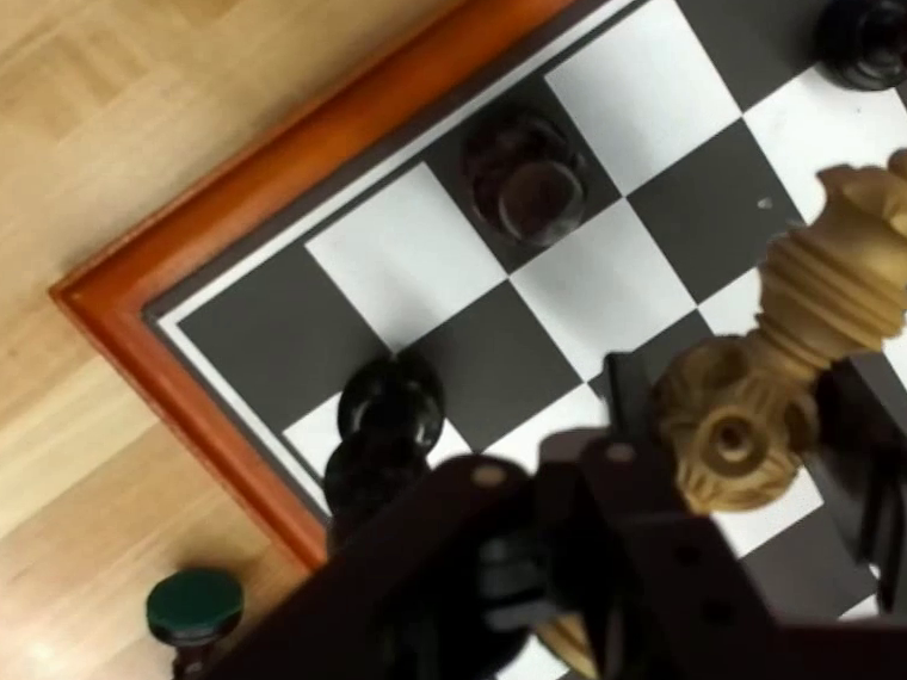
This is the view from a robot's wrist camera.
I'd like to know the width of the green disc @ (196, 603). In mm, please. 27
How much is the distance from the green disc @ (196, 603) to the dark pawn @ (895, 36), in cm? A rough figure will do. 25
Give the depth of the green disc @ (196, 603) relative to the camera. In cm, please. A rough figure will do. 26
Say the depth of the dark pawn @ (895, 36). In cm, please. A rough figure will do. 21
